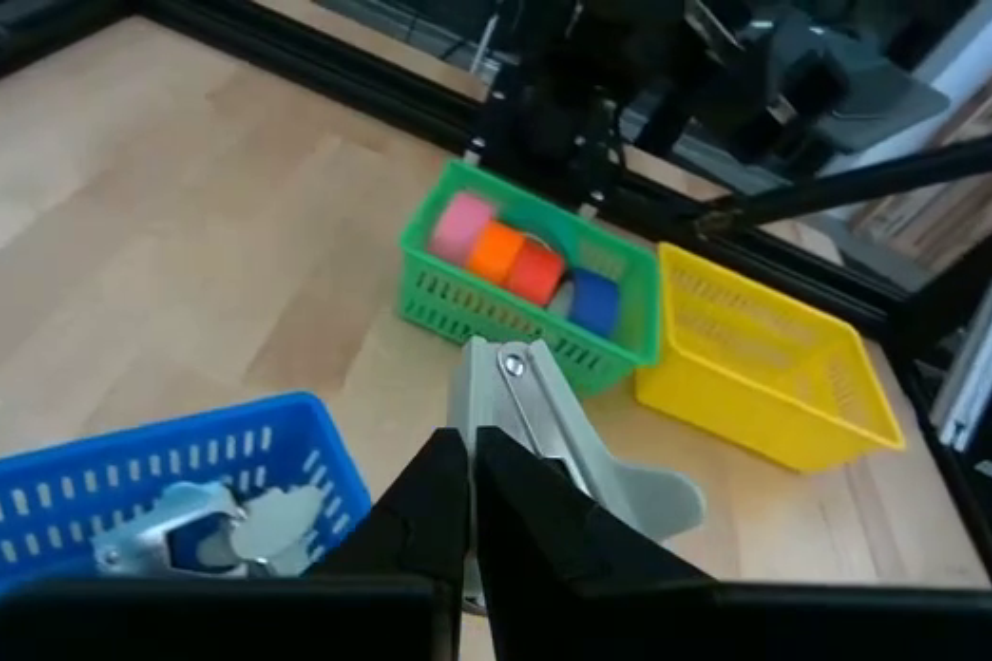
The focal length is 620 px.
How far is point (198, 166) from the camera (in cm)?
40.2
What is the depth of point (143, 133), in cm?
40.7
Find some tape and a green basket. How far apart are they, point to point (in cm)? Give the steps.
Tape: at (466, 217), depth ~ 34.8 cm
Green basket: at (458, 304), depth ~ 33.9 cm
Gap in the image plane ~ 5.0 cm
Depth gap = 34.8 - 33.9 = 0.9 cm
Straight-line distance = sqrt(gap in the image plane**2 + depth gap**2) = sqrt(5.0**2 + 0.9**2) = 5.1 cm
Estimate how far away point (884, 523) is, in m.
0.380
